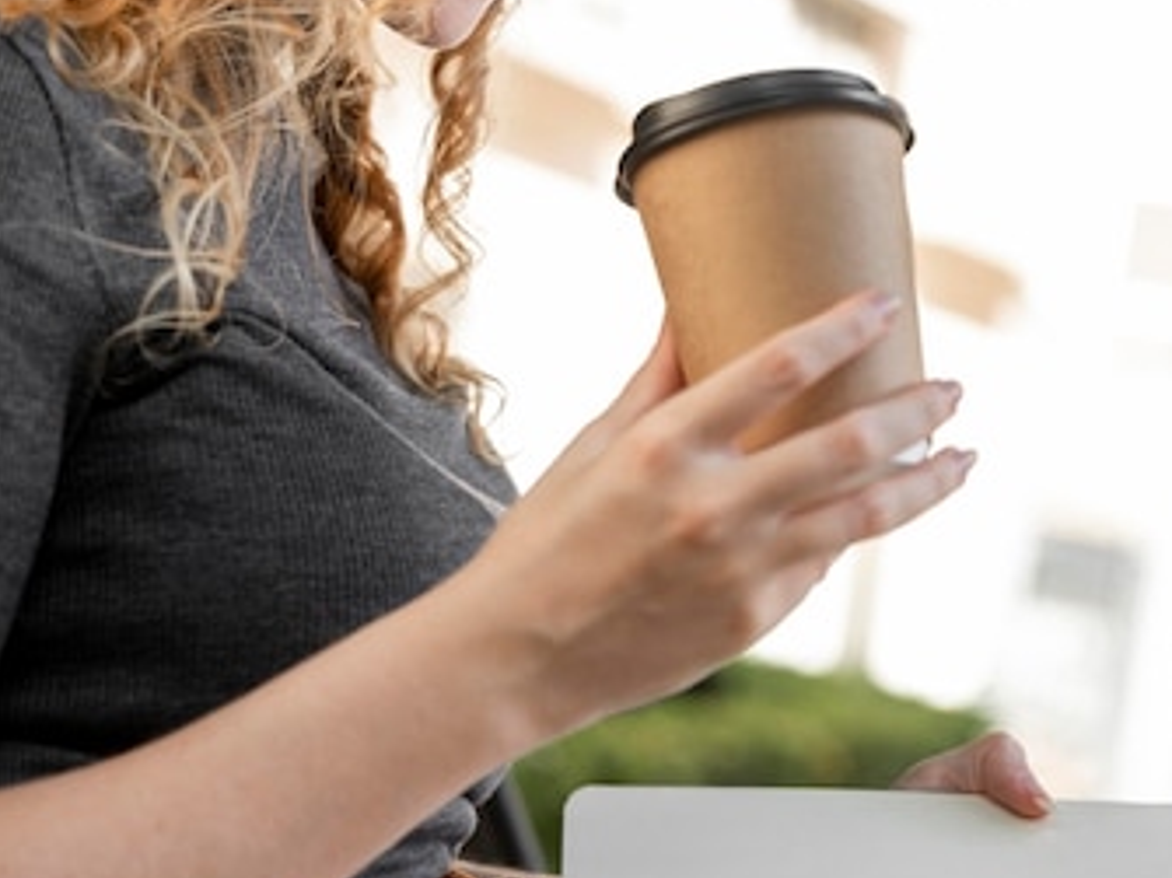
At what distance from the camera does point (x=1, y=173) appear?

Seen from the camera, point (x=1, y=173) lies at a depth of 162cm.

At what distance from the camera does the black plastic lid at (x=750, y=103) appear?

Seen from the camera, the black plastic lid at (x=750, y=103) lies at a depth of 157cm.

At what distance from the camera does the takeaway coffee cup at (x=778, y=222) appear?

Seen from the camera, the takeaway coffee cup at (x=778, y=222) lies at a depth of 156cm.

At what distance from the camera does point (x=246, y=127) appear?

Seen from the camera, point (x=246, y=127) lies at a depth of 176cm.

